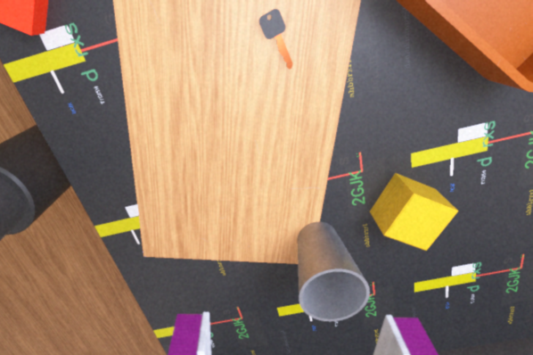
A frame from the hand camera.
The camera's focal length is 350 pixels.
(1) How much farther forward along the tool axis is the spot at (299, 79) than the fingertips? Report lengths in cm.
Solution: around 27.5 cm
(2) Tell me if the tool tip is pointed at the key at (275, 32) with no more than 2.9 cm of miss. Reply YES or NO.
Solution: NO
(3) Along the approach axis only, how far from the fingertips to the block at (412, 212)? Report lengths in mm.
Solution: around 222 mm
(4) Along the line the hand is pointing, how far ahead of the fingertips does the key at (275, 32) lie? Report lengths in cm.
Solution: around 27.2 cm
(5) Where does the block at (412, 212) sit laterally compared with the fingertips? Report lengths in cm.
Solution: right 14.7 cm
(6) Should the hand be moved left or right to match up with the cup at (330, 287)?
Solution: right
